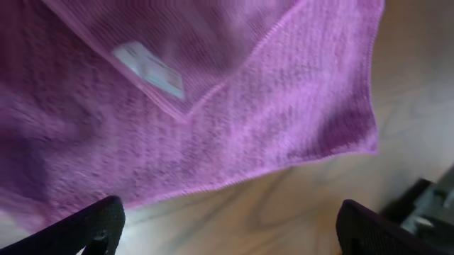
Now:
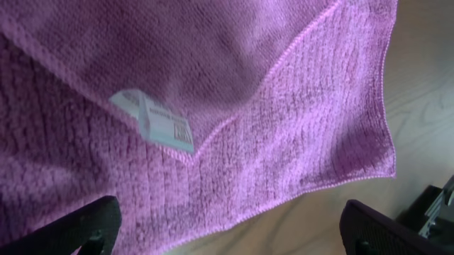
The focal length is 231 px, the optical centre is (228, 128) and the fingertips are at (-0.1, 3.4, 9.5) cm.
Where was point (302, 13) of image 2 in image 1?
out of view
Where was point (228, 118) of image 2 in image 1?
[219, 84]
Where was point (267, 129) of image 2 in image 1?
[256, 99]
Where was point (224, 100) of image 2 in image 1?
[215, 66]
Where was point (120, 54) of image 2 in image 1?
[123, 14]
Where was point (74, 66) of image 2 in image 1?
[84, 21]
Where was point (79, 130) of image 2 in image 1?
[86, 80]
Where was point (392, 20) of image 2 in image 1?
[380, 8]
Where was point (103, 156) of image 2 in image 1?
[106, 105]
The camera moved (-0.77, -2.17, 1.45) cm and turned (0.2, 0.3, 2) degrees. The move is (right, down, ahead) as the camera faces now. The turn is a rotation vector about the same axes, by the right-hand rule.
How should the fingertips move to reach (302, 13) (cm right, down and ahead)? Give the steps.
Match in image 1: out of view, so can't triangulate
Estimated depth ≈ 14.4 cm
Right of the camera = (x - centre x) * depth / focal length = (302 - 228) * 14.4 / 231 = 4.6 cm
Down from the camera = (y - centre y) * depth / focal length = (13 - 128) * 14.4 / 231 = -7.2 cm
Offset = (right, down, depth) - fingertips = (4.6, -7.2, 14.4) - (-0.1, 3.4, 9.5) = (4.7, -10.6, 4.9) cm
Between the fingers? no
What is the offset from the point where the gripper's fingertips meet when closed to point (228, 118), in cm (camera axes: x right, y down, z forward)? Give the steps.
Match in image 1: (219, 84)
Lens distortion: small
With the camera's turn undone = (219, 84) rotated by (-0.2, -0.3, -2) degrees = (216, 85)
Parallax in y = 85 - 118 = -33 px
Pixels from centre = 85 - 128 = -43 px
Depth = (focal length * move down - pixels from centre * move ahead) / parallax = (231 * (-2.17) - (-43) * 1.45) / (-33) = (-501.27 - (-62.35)) / (-33) = -438.92 / (-33) = 13.3 cm
Right of the camera = (x - centre x) * depth / focal length = (228 - 228) * 13.3 / 231 = 0.0 cm
Down from the camera = (y - centre y) * depth / focal length = (118 - 128) * 13.3 / 231 = -0.6 cm
Offset = (right, down, depth) - fingertips = (0.0, -0.6, 13.3) - (-0.1, 3.4, 9.5) = (0.1, -4.0, 3.8) cm
Between the fingers? no
